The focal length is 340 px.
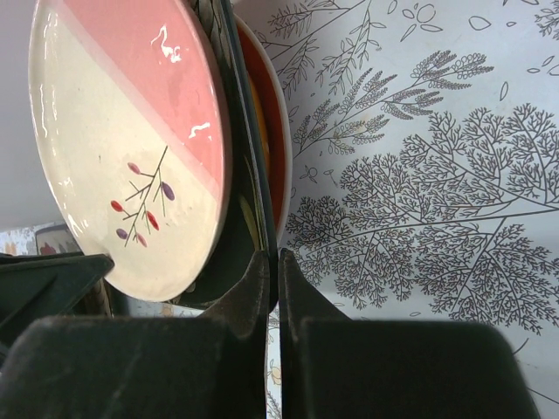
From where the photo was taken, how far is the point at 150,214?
204mm

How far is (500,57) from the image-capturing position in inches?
5.61

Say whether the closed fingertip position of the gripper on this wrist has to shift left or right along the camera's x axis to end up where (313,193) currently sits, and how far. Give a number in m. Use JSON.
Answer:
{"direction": "right", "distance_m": 0.022}

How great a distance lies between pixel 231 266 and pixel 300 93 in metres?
0.110

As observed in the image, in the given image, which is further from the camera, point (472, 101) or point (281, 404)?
point (472, 101)

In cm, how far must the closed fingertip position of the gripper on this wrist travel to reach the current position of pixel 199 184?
5.3

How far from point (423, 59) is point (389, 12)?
0.030m

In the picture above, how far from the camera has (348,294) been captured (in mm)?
203

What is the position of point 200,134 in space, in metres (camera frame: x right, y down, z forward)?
(-0.036, -0.035, 0.154)

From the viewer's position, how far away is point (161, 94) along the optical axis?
16.6cm

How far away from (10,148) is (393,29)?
30.7 centimetres

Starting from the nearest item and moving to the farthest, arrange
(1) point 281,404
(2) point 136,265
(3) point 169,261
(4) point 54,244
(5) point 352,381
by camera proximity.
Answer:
(5) point 352,381 < (1) point 281,404 < (3) point 169,261 < (2) point 136,265 < (4) point 54,244

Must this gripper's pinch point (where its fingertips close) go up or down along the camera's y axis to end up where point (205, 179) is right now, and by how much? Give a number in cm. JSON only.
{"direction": "up", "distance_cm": 3.5}

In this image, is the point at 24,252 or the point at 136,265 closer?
the point at 136,265

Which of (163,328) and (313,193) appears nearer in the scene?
(163,328)

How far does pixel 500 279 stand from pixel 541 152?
0.188 ft

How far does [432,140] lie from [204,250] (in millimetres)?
124

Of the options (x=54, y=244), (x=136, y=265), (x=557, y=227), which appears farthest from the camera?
(x=54, y=244)

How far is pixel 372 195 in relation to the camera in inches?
7.31

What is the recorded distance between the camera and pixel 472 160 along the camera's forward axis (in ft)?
0.504

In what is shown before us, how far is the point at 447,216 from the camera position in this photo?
0.163m

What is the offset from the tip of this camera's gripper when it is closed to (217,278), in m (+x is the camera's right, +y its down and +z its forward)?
(-0.031, 0.015, 0.030)

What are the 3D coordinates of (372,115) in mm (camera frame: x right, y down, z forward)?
(49, -51, 180)

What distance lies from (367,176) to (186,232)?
0.334 feet

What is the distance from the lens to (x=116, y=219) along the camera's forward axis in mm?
233

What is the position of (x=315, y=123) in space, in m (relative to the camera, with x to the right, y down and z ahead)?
(0.021, -0.053, 0.202)

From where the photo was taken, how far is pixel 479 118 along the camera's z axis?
150 millimetres
